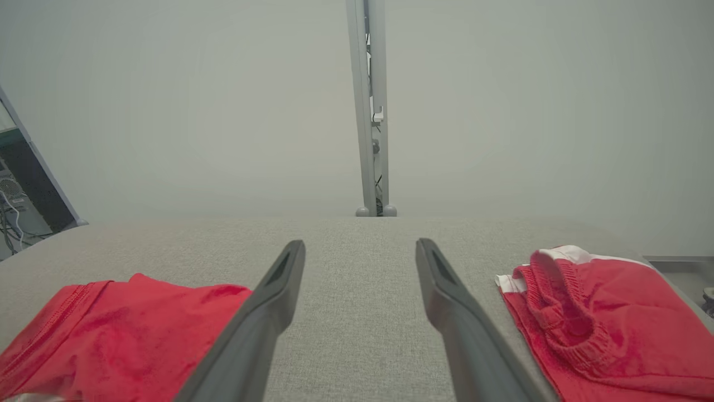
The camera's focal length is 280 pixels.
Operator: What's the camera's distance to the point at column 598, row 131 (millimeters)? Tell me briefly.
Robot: 595 millimetres from the camera.
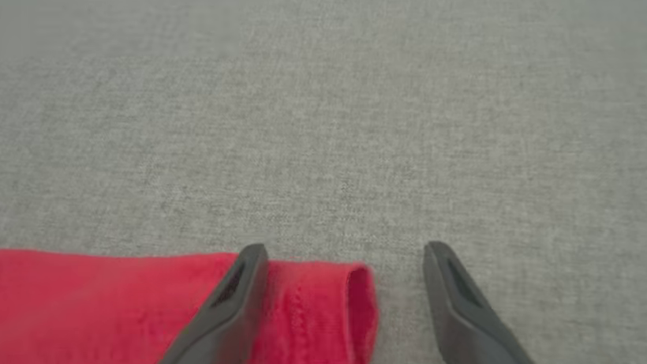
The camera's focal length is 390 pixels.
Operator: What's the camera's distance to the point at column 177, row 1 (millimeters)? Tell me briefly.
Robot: 206 millimetres from the camera.
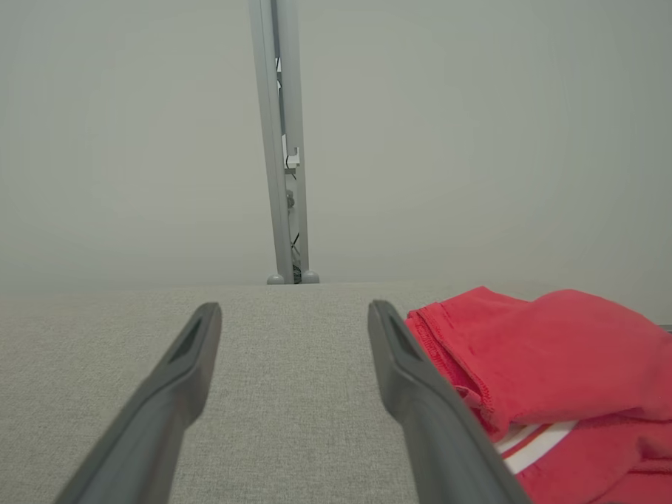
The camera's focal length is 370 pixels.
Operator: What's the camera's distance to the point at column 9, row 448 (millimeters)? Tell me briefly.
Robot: 232 millimetres from the camera.
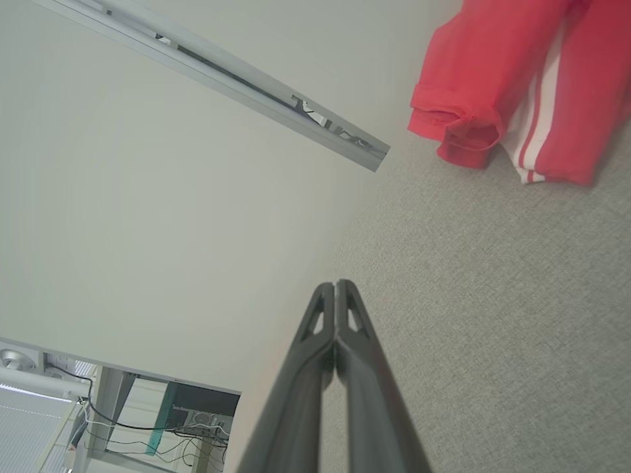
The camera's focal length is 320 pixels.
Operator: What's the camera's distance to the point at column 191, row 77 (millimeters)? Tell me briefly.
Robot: 700 millimetres from the camera.
